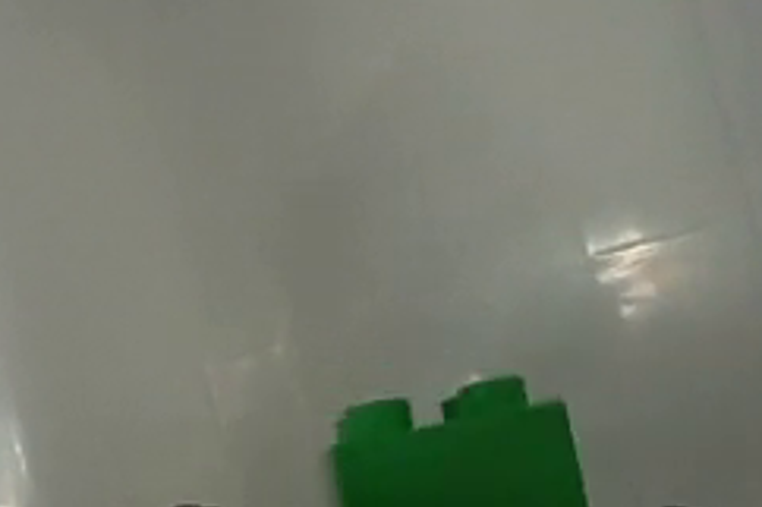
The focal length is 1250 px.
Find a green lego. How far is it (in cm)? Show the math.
Pixel: (483, 486)
Edges: (341, 502), (578, 454)
Size in the image = sqrt((578 - 341)^2 + (502 - 454)^2) = 242 px
True size: about 3.7 cm
Depth = focal length * true size / size in the image = 1250 * 3.7 / 242 = 19.1 cm
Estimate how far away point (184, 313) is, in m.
0.22
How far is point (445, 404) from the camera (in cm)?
19.7
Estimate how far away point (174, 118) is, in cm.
22.0
